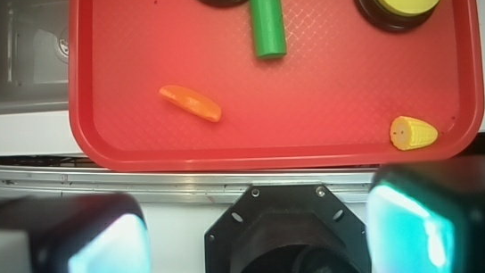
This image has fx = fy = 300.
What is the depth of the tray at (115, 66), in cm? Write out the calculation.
Actual span: about 40.7 cm
Opposite edges: (69, 29), (478, 29)
Span in the image = 478 - 69 = 409 px
Depth = focal length * actual span / span in the image = 300 * 40.7 / 409 = 29.9 cm
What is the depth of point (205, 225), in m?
0.29
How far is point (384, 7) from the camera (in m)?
0.27
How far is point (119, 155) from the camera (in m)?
0.28
